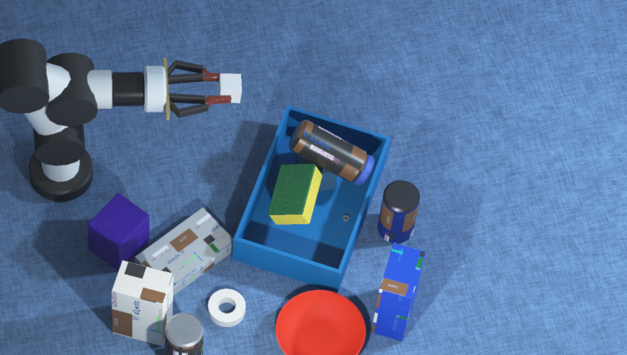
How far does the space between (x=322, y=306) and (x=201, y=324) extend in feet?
0.844

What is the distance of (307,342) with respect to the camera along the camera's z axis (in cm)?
402.3

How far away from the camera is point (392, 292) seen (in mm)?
3902

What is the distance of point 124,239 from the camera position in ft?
13.130

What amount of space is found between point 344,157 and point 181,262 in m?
0.345

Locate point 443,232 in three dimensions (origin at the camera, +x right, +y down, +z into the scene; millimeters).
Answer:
(236, 100, 4158)

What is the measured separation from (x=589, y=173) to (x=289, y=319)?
2.130 feet

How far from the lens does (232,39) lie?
4344 mm

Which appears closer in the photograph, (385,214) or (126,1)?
(385,214)

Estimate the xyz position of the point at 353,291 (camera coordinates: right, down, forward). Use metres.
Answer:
(0.071, 0.203, 4.085)

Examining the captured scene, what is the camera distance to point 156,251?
13.338ft

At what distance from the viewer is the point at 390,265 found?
3928mm

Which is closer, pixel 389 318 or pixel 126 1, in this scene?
pixel 389 318

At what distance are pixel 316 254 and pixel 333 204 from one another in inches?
4.27

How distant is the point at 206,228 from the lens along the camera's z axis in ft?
13.437

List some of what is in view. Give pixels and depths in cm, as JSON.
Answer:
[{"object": "sponge", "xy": [295, 194], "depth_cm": 405.9}, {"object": "jar", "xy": [331, 152], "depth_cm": 407.5}]

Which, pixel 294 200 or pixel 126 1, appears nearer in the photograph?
pixel 294 200

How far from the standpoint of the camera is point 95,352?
13.094ft
